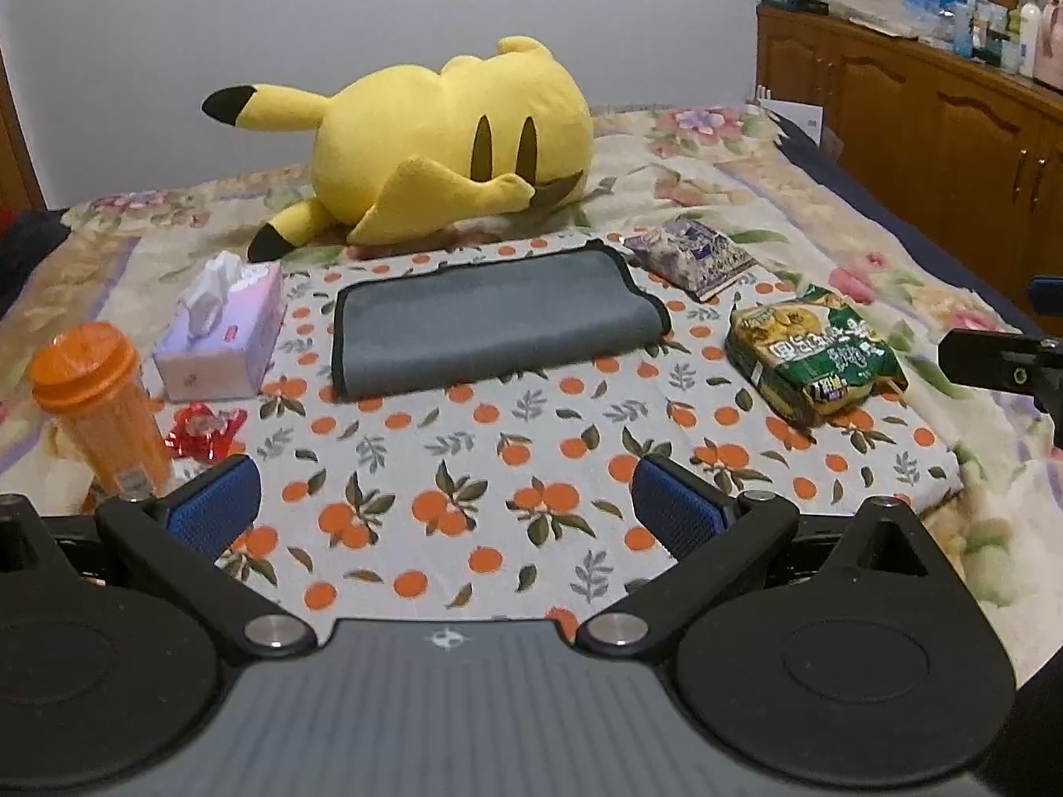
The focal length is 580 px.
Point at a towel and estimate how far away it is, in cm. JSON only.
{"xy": [492, 320], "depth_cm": 53.9}
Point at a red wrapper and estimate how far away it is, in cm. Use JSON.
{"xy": [204, 429], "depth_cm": 44.2}
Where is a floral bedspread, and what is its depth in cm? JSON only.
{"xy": [796, 207], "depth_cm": 77.0}
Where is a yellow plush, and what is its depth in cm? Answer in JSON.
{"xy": [438, 137], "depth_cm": 70.9}
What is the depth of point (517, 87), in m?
0.71
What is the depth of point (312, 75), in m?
1.63
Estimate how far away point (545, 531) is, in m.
0.36
